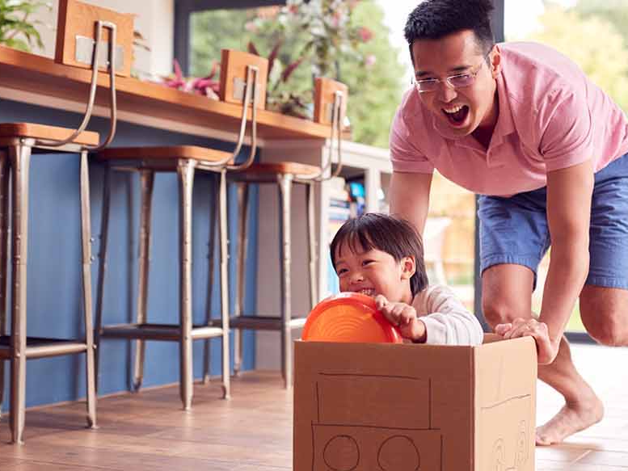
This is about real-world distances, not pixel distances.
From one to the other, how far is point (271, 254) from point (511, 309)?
2055mm

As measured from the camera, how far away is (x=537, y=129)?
6.87 feet

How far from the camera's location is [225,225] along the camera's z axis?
3.67 m

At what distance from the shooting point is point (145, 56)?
6323 millimetres

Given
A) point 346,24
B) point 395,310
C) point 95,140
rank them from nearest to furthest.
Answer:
1. point 395,310
2. point 95,140
3. point 346,24

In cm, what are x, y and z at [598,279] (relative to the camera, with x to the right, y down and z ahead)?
(61, 9, 265)

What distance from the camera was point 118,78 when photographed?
311 centimetres

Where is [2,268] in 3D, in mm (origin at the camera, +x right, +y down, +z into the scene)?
(-792, 84, 3083)

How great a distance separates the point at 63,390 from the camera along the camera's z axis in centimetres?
354

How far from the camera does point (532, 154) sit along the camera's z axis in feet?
7.20

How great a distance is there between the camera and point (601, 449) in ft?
9.33

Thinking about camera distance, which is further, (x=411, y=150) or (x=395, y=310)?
(x=411, y=150)

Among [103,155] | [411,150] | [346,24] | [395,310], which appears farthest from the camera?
[346,24]

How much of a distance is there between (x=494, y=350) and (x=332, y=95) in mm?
2801

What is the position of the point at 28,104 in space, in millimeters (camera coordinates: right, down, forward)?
(-783, -359, 3334)

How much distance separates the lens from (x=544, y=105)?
81.9 inches

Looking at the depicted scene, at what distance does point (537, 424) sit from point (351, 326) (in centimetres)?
166

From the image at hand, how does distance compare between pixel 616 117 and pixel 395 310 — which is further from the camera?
pixel 616 117

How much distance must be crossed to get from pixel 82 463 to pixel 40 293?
1000 mm

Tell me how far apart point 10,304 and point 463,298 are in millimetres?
3882

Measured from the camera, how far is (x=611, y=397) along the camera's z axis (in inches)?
154

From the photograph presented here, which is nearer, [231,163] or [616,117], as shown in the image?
[616,117]

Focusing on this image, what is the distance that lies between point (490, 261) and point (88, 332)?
102cm
